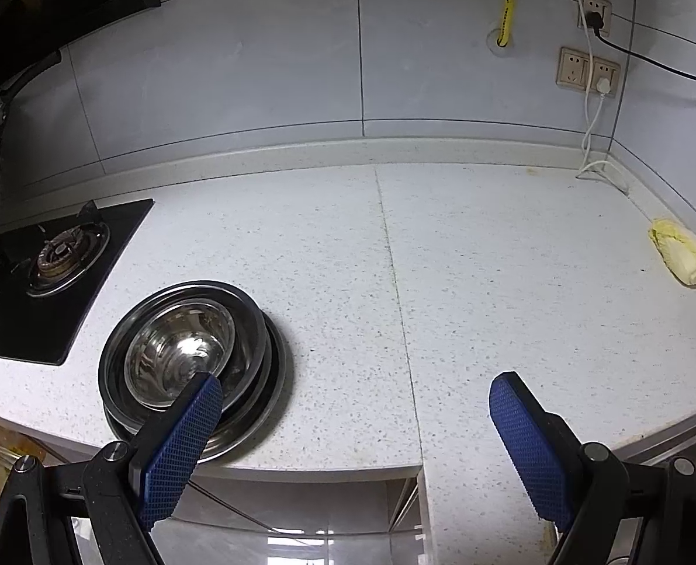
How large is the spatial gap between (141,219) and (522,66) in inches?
30.96

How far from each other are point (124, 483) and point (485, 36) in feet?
2.390

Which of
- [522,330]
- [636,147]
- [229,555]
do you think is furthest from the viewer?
[229,555]

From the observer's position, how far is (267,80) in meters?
0.564

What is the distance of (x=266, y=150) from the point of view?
2.137ft

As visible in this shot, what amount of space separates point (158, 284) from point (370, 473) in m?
0.375

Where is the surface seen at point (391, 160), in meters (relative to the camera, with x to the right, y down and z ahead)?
(0.085, -0.241, 0.673)

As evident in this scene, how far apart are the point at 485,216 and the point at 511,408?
0.493m

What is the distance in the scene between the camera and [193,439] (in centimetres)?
9.0

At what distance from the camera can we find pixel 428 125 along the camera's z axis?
63.6 centimetres

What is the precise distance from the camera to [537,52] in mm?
511

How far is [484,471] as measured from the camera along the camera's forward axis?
0.859 ft

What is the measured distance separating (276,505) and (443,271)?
89.5 cm

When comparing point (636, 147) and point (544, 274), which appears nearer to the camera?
point (544, 274)

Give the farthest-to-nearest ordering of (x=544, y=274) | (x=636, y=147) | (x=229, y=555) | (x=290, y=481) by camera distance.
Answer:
(x=229, y=555) → (x=636, y=147) → (x=544, y=274) → (x=290, y=481)

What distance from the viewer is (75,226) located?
0.583 meters

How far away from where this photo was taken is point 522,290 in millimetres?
415

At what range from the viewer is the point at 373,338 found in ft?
1.234

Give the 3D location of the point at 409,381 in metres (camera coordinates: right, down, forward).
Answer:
(0.060, 0.096, 0.336)

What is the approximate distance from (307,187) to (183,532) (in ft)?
3.489

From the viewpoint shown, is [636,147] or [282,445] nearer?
[282,445]

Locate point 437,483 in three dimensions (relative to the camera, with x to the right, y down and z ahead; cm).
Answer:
(7.5, 16.9, 25.9)
